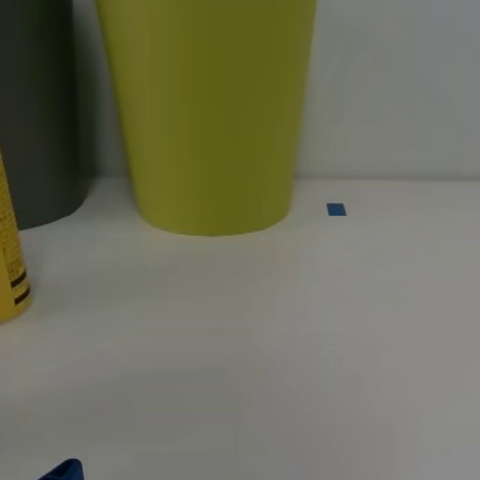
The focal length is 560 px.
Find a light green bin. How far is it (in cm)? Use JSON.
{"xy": [209, 85], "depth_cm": 44.6}
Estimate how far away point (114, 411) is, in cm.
31.3
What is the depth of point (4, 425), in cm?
29.9
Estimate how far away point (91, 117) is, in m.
0.62
